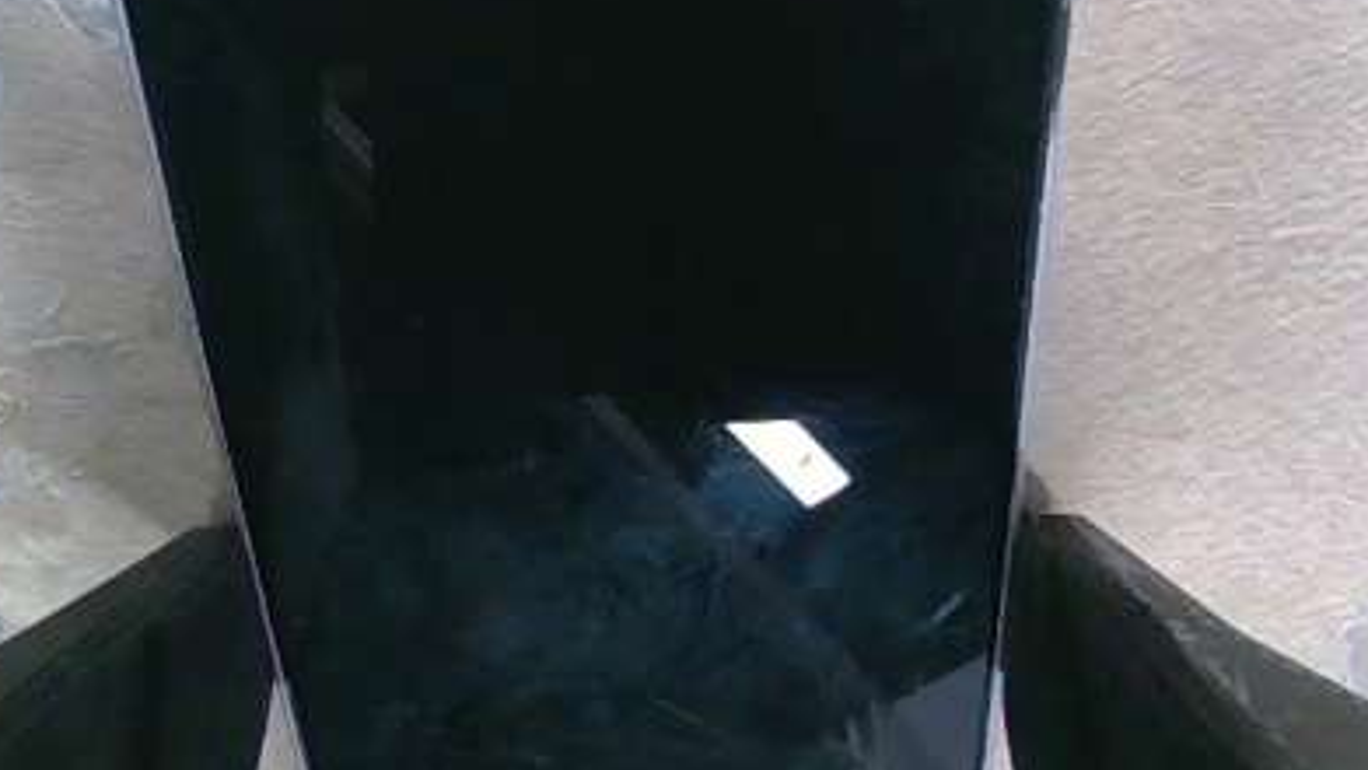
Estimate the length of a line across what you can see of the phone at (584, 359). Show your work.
Physical span: about 6.9 cm
Endpoints: (205, 373), (1027, 343)
Span in pixels = sqrt((1027 - 205)^2 + (373 - 343)^2) = 823 px
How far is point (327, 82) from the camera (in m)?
0.112
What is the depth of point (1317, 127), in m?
0.127
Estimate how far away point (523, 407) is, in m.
0.129
